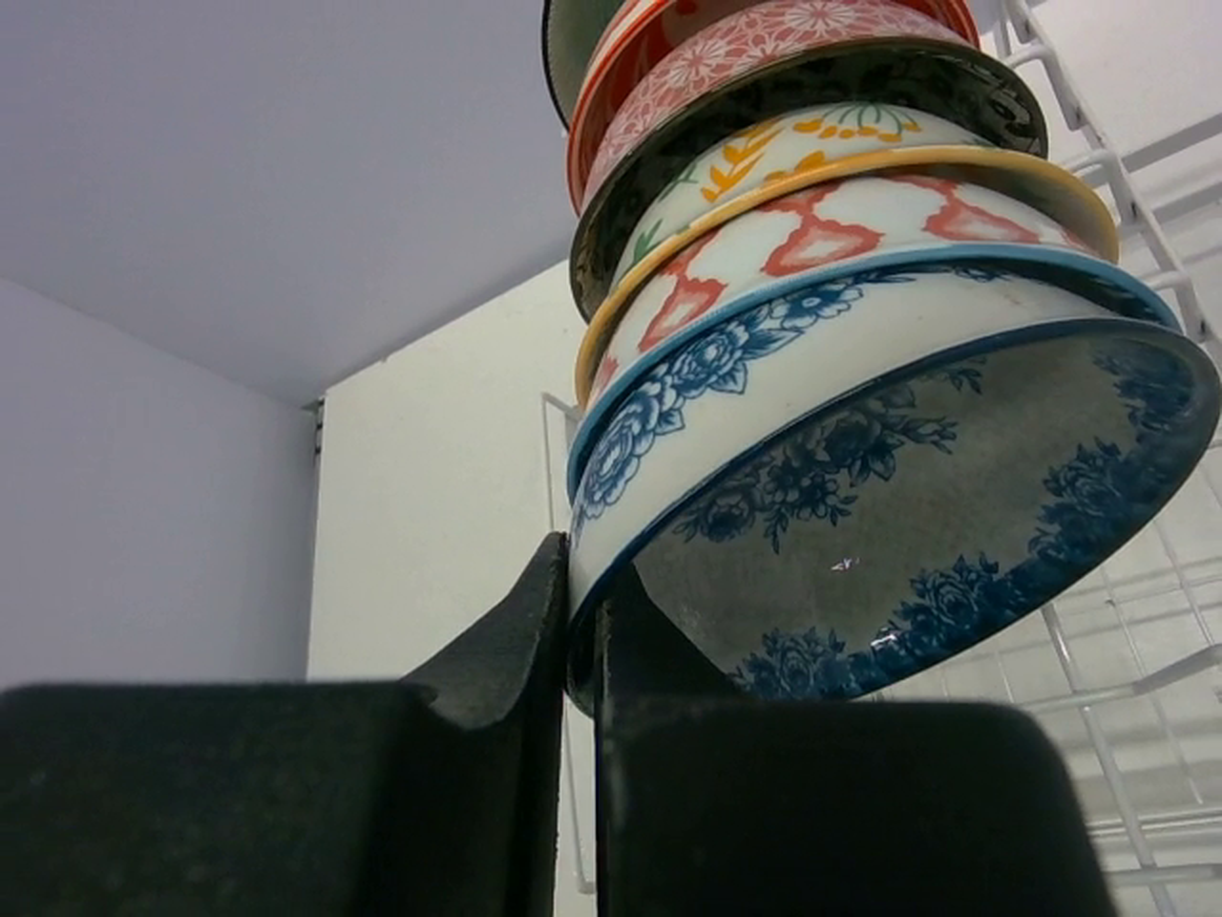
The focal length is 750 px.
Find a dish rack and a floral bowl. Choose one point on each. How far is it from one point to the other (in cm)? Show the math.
Dish rack: at (1114, 667), depth ≈ 35.2 cm
Floral bowl: at (951, 191), depth ≈ 11.6 cm
Offset in the image plane ≈ 23.1 cm
Depth offset = 35.2 − 11.6 = 23.6 cm
Distance = √(offset in the image plane² + depth offset²) = √(23.1² + 23.6²) = 33.0 cm
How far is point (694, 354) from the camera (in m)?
0.11
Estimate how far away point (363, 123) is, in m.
0.53
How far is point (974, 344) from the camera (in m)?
0.10
